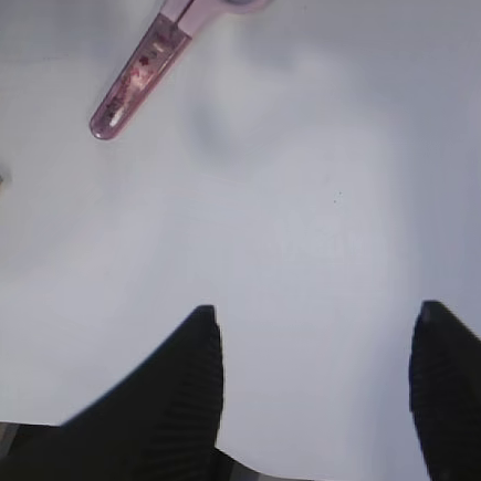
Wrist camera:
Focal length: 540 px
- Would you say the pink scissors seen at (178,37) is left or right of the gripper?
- Left
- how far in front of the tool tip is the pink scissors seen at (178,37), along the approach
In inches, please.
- About 7 inches
